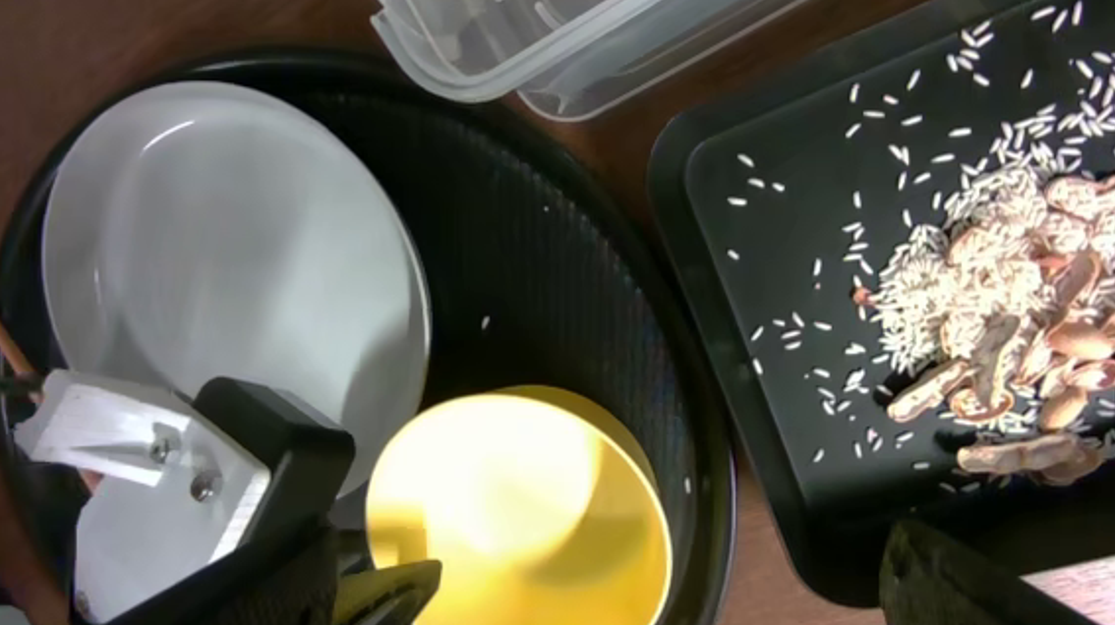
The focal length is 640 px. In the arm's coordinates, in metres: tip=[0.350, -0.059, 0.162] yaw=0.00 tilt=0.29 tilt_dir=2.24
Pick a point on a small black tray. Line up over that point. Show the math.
Small black tray: at (809, 258)
Going straight down, the gripper lands at: (683, 323)
Offset right in the picture ≈ 0.047 m
Offset up in the picture ≈ 0.027 m
Picture right, in the arm's axes = (cos(yaw), sin(yaw)) = (cos(0.00), sin(0.00)) = (1.000, 0.000)
Picture up, in the arm's axes = (-sin(yaw), cos(yaw)) = (0.000, 1.000)
Move = offset right · picture right + offset up · picture up = 0.047 · (1.000, 0.000) + 0.027 · (0.000, 1.000) = (0.047, 0.027) m
Target = tip + move = (0.350, -0.059) + (0.047, 0.027) = (0.397, -0.032) m
Distance to move = √(0.047² + 0.027²) = 0.054 m
Lined up already (within 0.02 m)? 0.054 ≥ 0.02, so no
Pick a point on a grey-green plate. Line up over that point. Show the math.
Grey-green plate: at (221, 276)
Going straight down, the gripper lands at: (683, 323)
Offset right in the picture ≈ -0.211 m
Offset up in the picture ≈ 0.011 m
Picture right, in the arm's axes = (cos(yaw), sin(yaw)) = (cos(0.00), sin(0.00)) = (1.000, 0.000)
Picture up, in the arm's axes = (-sin(yaw), cos(yaw)) = (0.000, 1.000)
Move = offset right · picture right + offset up · picture up = -0.211 · (1.000, 0.000) + 0.011 · (0.000, 1.000) = (-0.211, 0.011) m
Target = tip + move = (0.350, -0.059) + (-0.211, 0.011) = (0.139, -0.048) m
Distance to move = √((-0.211)² + 0.011²) = 0.211 m
Lined up already (within 0.02 m)? 0.211 ≥ 0.02, so no
